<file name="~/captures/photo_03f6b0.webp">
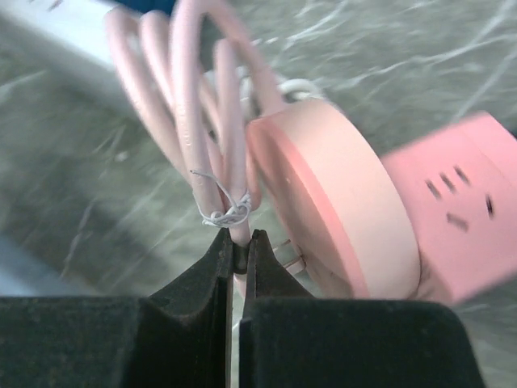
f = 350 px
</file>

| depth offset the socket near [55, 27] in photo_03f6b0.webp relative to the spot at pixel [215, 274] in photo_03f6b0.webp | 7 cm |
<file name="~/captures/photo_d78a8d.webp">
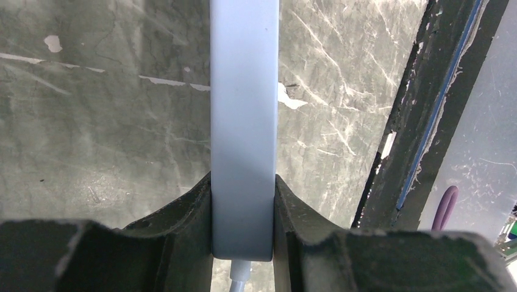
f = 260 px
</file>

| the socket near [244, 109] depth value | 10 cm |
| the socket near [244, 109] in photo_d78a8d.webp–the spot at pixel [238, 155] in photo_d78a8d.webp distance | 2 cm |
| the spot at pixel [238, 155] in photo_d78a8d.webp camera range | 11 cm |
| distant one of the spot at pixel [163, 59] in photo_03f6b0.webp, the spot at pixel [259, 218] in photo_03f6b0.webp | the spot at pixel [259, 218] in photo_03f6b0.webp |
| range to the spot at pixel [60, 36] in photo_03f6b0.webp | 17 cm |
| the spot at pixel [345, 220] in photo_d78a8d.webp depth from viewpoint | 27 cm |
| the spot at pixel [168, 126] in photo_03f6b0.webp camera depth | 11 cm |
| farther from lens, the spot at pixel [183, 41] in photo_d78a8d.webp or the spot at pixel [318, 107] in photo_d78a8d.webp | the spot at pixel [318, 107] in photo_d78a8d.webp |
